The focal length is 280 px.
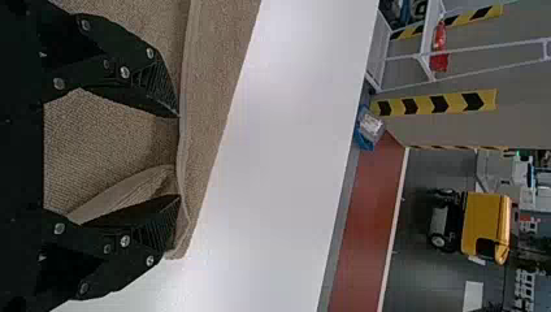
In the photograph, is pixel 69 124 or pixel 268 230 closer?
pixel 69 124

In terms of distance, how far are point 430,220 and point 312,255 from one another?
368.8 cm

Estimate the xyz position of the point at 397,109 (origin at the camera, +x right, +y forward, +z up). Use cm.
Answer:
(86.1, 206.7, 33.1)

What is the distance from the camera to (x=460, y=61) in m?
1.841

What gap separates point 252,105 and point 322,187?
17.7 cm

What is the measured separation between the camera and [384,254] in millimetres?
2551

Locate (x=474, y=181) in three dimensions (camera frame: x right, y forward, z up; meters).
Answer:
(3.780, 5.417, -0.514)

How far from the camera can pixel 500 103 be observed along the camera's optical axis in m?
1.644

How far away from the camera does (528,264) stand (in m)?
10.487

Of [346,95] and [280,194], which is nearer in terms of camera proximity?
[280,194]

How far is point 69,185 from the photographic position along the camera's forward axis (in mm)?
198

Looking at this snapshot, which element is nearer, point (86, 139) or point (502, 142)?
point (86, 139)

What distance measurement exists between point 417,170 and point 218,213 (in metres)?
3.239

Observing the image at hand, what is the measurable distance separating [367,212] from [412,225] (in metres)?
1.131

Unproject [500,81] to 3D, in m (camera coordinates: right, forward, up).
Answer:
(1.293, 1.634, 0.430)

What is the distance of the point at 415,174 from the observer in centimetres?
305.3

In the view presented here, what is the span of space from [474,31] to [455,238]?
243.9 centimetres

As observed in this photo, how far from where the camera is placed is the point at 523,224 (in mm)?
10764

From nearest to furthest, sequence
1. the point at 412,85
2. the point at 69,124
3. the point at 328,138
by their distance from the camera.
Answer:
the point at 69,124 → the point at 328,138 → the point at 412,85

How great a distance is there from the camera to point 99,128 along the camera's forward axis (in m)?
0.209

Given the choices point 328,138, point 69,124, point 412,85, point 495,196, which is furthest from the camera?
point 495,196

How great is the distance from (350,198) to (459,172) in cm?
342.1

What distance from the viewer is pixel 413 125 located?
7.301 feet
